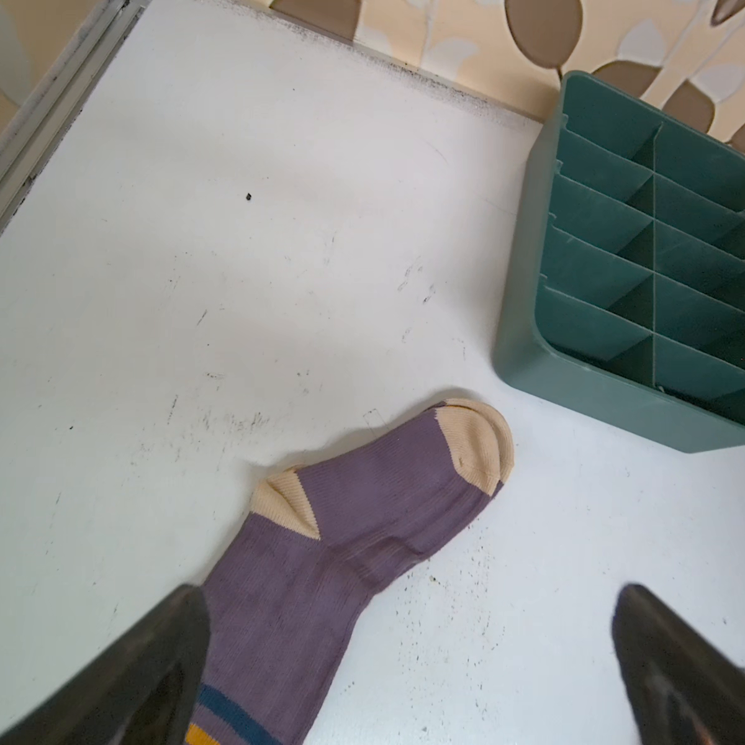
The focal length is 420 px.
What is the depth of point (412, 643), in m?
0.28
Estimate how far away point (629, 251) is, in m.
0.40
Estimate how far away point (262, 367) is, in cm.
31.2
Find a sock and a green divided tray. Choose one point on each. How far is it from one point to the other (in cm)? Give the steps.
Sock: at (349, 518), depth ≈ 28.0 cm
Green divided tray: at (643, 301), depth ≈ 36.4 cm
Offset across the image ≈ 28.8 cm
Depth offset = 36.4 - 28.0 = 8.4 cm
Straight-line distance = sqrt(offset across the image^2 + depth offset^2) = sqrt(28.8^2 + 8.4^2) = 30.0 cm
